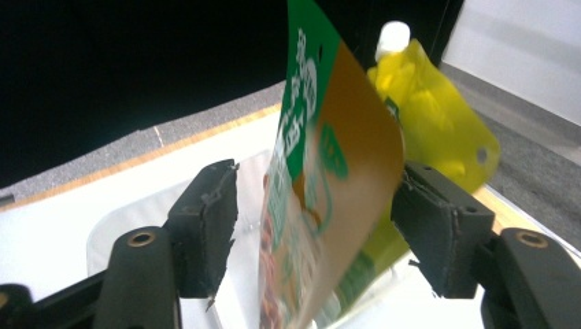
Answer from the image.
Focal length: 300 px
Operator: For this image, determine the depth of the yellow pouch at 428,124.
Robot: 0.139 meters.
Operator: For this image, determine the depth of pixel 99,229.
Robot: 0.222 meters.
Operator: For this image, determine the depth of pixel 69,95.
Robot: 1.012 meters.
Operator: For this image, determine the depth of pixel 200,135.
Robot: 0.458 meters.
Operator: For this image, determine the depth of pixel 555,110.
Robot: 1.312 meters.
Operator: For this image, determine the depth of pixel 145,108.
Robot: 1.208 meters.
